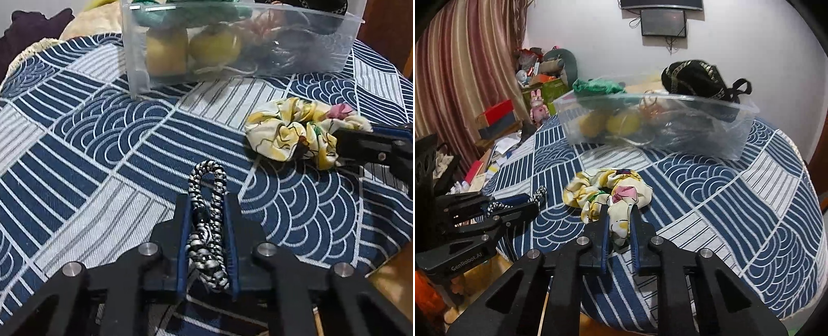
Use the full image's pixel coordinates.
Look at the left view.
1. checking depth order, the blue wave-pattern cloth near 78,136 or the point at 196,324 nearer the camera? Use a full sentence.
Between the point at 196,324 and the blue wave-pattern cloth near 78,136, the nearer to the camera turns out to be the point at 196,324.
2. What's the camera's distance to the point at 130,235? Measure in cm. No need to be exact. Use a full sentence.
From where the picture was taken, the point at 130,235 is about 12 cm away.
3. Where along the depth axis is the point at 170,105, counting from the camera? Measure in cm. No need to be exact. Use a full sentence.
From where the picture was taken, the point at 170,105 is about 19 cm away.
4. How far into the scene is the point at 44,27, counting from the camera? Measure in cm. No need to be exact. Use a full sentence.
The point at 44,27 appears at a camera distance of 53 cm.
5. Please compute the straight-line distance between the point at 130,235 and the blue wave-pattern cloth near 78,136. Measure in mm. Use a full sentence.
The 3D distance between the point at 130,235 and the blue wave-pattern cloth near 78,136 comes to 90 mm.
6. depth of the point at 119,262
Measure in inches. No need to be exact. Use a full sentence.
Measured from the camera, the point at 119,262 is 3 in away.
